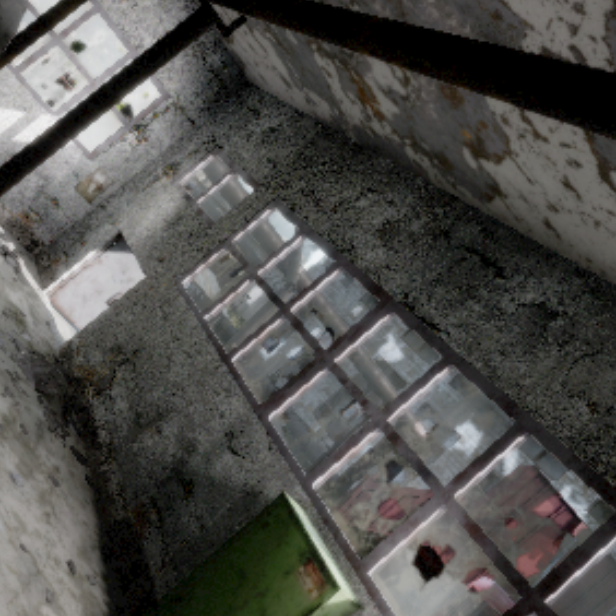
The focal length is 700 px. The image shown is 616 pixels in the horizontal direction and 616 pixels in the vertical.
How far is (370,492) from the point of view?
2034 cm

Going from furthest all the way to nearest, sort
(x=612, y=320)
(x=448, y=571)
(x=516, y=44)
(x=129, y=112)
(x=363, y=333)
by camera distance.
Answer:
(x=129, y=112)
(x=448, y=571)
(x=363, y=333)
(x=612, y=320)
(x=516, y=44)

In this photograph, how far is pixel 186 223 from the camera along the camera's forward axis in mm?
14041

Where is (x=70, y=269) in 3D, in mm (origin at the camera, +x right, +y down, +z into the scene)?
(-5381, -911, 15327)

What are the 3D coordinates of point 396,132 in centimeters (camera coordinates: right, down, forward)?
(133, -276, 1067)

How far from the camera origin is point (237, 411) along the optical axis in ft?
33.3

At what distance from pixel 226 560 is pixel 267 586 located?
653 millimetres

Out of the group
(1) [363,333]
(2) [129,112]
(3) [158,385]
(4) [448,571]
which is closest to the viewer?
(1) [363,333]

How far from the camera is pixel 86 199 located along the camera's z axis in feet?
54.1

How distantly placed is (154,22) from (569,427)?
486 inches

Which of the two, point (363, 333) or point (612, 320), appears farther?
point (363, 333)

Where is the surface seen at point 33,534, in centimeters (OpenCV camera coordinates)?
(-315, 250, 816)

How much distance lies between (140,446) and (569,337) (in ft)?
20.2

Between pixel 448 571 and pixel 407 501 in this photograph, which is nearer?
pixel 448 571

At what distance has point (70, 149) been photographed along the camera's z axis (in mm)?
15705

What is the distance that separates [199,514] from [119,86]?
707 centimetres

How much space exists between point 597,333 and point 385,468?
68.5 ft

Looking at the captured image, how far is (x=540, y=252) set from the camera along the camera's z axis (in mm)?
9301

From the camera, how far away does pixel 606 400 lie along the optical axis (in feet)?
25.5

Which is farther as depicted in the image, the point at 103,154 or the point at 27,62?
the point at 103,154

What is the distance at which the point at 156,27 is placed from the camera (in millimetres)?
15178

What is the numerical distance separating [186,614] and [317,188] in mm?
7223

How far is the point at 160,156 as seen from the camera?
657 inches
